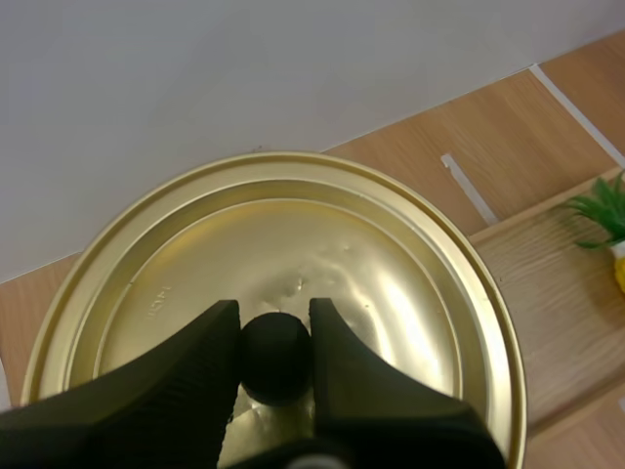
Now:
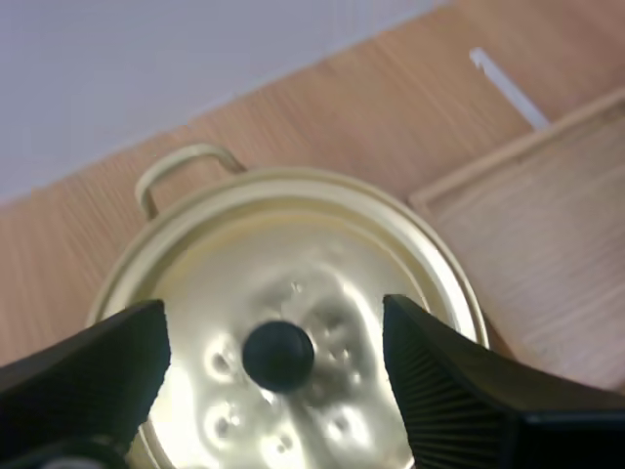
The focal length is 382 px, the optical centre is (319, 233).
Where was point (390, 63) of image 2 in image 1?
[379, 160]
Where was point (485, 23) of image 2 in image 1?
[455, 133]
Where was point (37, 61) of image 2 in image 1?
[122, 167]
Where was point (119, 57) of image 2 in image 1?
[177, 160]
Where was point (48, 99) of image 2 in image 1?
[121, 188]
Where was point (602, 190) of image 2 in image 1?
[530, 277]
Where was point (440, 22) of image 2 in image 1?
[420, 129]
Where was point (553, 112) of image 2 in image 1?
[500, 210]
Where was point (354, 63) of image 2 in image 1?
[351, 158]
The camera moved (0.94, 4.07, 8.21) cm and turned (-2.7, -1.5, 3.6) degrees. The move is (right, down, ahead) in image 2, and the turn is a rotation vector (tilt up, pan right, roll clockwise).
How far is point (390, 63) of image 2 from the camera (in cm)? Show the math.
In image 1: (379, 160)
Lens distortion: small
With the camera's turn undone = (379, 160) rotated by (2.7, 1.5, -3.6) degrees = (385, 137)
Parallax in y = 137 − 63 = 74 px
Pixels from centre = 137 − 233 = -96 px
Depth = (focal length × move down − pixels from centre × move ahead) / parallax = (382 × 4.07 − (-96) × 8.21) / 74 = (1554.74 − (-788.16)) / 74 = 2342.9 / 74 = 31.7 cm
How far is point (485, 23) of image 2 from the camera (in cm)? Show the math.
In image 1: (455, 133)
Lens distortion: small
With the camera's turn undone = (455, 133) rotated by (2.7, 1.5, -3.6) degrees = (461, 104)
Parallax in y = 104 − 23 = 81 px
Pixels from centre = 104 − 233 = -129 px
Depth = (focal length × move down − pixels from centre × move ahead) / parallax = (382 × 4.07 − (-129) × 8.21) / 81 = (1554.74 − (-1059.09)) / 81 = 2613.83 / 81 = 32.3 cm
